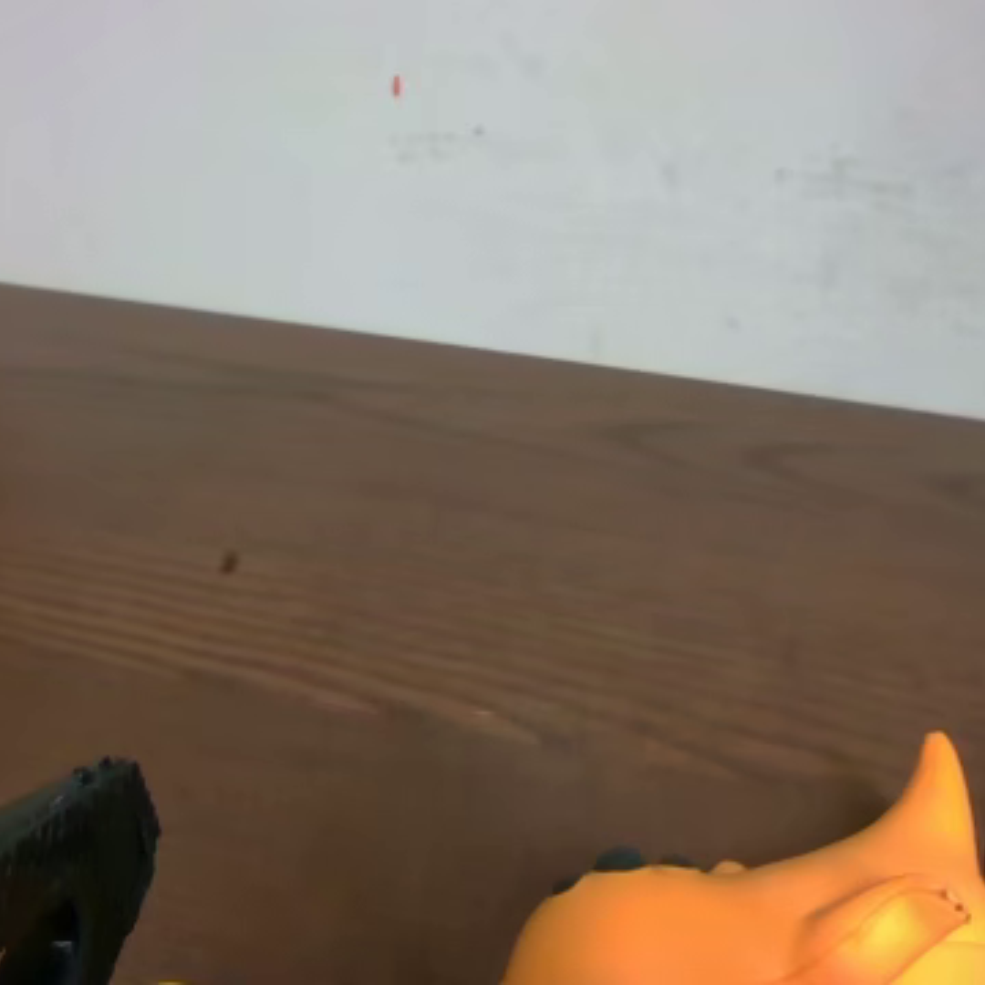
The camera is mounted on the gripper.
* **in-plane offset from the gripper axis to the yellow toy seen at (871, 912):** right: 6.8 centimeters; down: 9.3 centimeters
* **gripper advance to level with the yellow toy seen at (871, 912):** 6.1 centimeters
